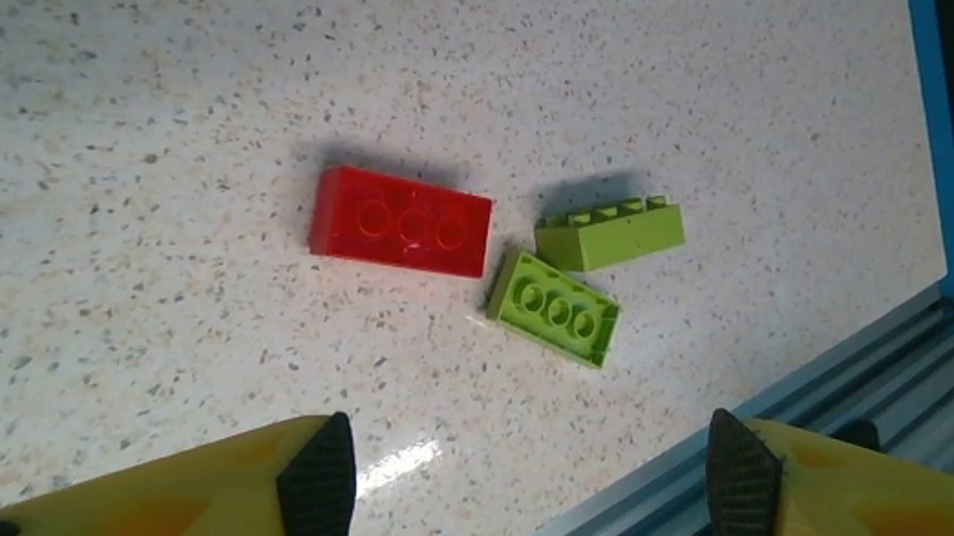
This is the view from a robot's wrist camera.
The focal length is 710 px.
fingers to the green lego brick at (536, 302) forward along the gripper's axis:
19 cm
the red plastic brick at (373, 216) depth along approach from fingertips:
15 cm
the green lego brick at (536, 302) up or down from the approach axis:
Down
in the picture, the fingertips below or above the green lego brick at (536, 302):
Below
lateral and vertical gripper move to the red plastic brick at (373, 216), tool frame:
Left: 6 cm, then down: 5 cm
